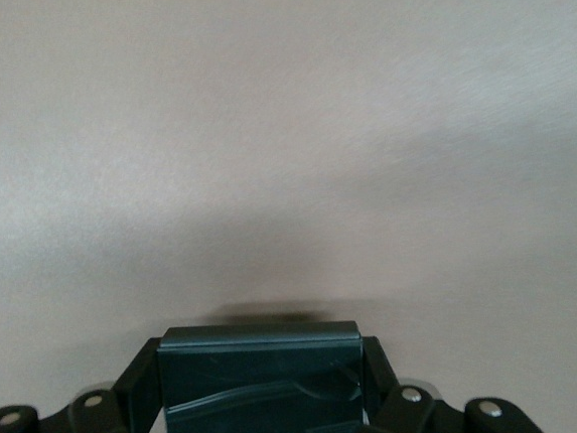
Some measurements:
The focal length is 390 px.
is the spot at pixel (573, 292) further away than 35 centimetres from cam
no

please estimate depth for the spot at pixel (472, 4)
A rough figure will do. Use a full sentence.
The spot at pixel (472, 4) has a depth from the camera of 6 inches.

